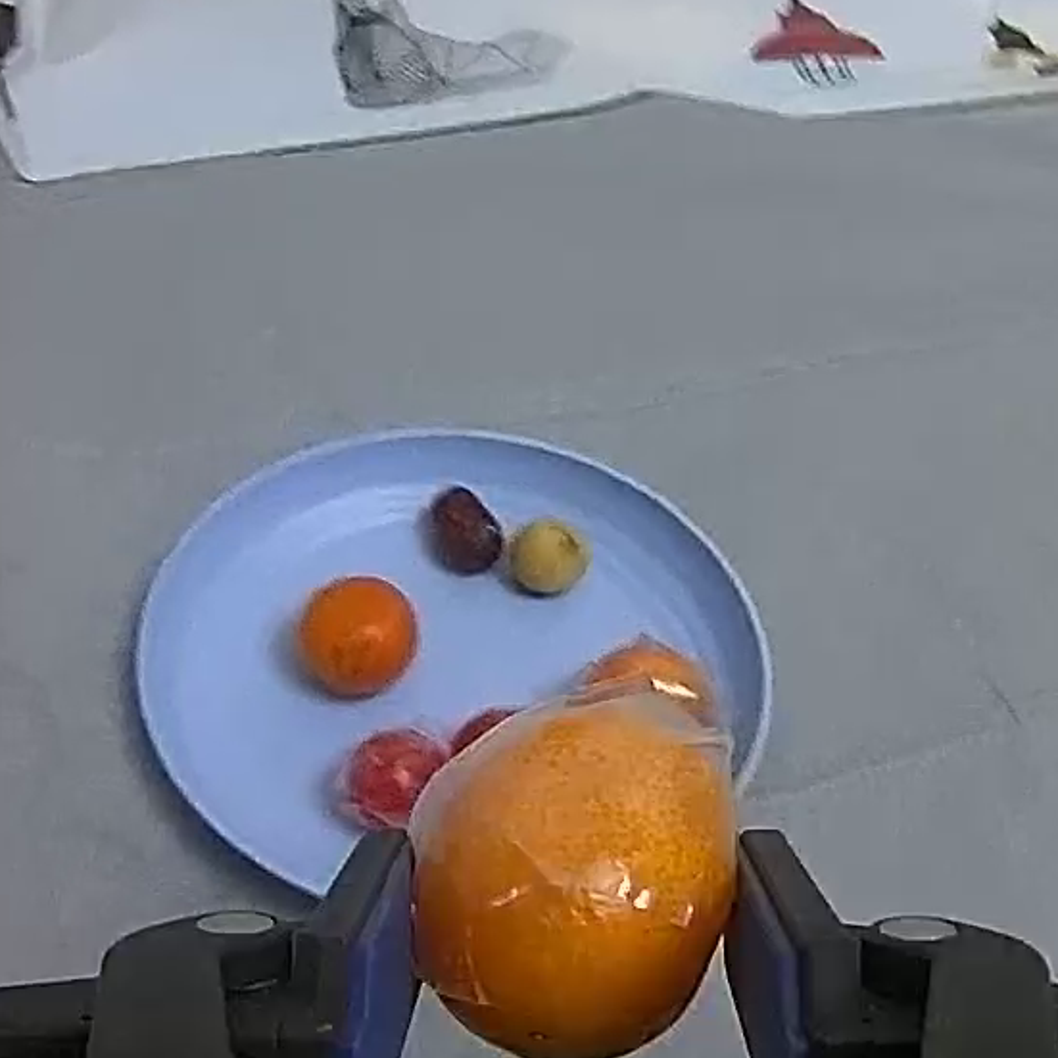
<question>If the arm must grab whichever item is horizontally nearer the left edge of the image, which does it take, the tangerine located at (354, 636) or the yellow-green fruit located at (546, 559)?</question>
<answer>the tangerine</answer>
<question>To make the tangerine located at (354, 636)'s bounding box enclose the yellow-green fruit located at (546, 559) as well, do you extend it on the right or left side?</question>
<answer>right</answer>
